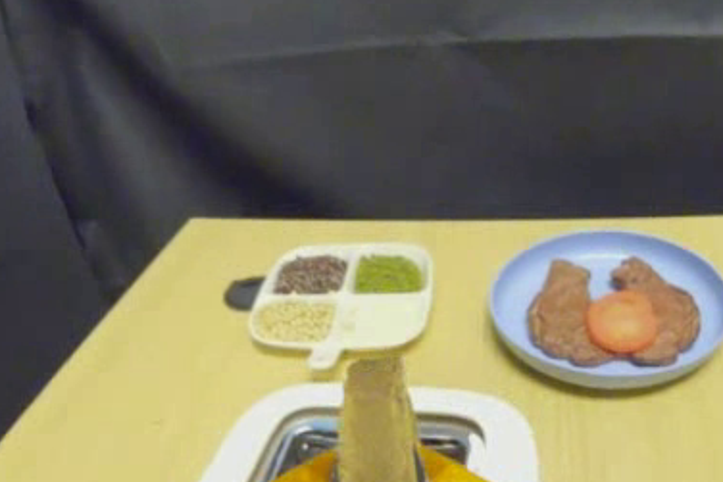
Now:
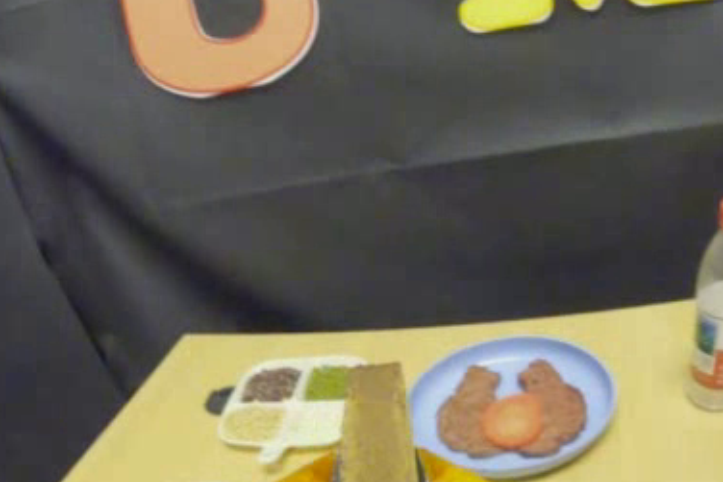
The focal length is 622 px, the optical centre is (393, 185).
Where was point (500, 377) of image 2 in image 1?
[590, 275]
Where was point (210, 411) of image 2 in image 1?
[234, 306]
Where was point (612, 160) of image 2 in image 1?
[695, 61]
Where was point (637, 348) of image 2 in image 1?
out of view
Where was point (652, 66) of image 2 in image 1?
out of view
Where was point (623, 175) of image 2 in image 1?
[704, 79]
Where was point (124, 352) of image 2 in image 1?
[108, 242]
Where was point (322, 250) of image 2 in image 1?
[363, 131]
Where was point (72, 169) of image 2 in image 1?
[77, 26]
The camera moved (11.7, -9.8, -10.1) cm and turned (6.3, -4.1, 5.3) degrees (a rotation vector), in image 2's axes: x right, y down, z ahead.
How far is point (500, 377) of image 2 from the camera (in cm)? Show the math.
Match in image 1: (590, 275)
Lens distortion: too large to triangulate
Estimated depth ≈ 62.0 cm
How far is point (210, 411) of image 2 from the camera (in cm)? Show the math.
Match in image 1: (234, 306)
Lens distortion: too large to triangulate
Estimated depth ≈ 67.4 cm
